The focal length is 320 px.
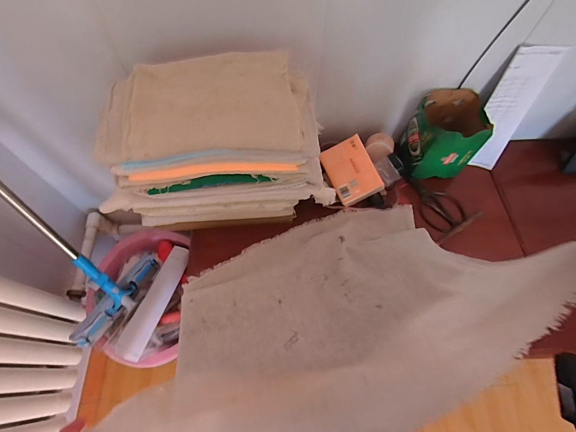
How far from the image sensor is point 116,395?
123.7 centimetres

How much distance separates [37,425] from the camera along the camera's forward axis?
0.79 meters

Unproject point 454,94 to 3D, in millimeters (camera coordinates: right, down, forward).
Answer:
(384, -280, 735)

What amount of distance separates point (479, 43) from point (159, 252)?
1020mm

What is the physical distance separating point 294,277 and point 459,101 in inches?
22.42

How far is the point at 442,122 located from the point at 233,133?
1.939ft

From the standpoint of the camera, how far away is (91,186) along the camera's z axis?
1003mm

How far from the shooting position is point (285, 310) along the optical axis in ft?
2.25

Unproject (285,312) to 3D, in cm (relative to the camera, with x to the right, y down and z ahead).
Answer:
(-0.7, 20.8, 68.3)

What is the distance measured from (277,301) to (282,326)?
0.176ft

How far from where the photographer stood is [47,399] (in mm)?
825

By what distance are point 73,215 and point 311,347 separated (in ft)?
2.94

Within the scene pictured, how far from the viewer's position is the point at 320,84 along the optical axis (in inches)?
27.39

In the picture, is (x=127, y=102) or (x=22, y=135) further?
(x=22, y=135)

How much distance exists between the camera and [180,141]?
1.579 ft

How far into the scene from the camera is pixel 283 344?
0.65 meters

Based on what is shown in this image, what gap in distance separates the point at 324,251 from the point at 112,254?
72.9cm

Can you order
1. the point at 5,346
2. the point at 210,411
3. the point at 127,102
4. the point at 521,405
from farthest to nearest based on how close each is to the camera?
1. the point at 521,405
2. the point at 5,346
3. the point at 210,411
4. the point at 127,102

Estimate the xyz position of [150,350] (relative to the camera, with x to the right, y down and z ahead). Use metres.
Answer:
(-0.389, 0.381, 0.894)

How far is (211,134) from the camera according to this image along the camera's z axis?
48.3 cm

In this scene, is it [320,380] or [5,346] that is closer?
[320,380]

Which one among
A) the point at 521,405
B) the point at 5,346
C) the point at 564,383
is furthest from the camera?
the point at 521,405
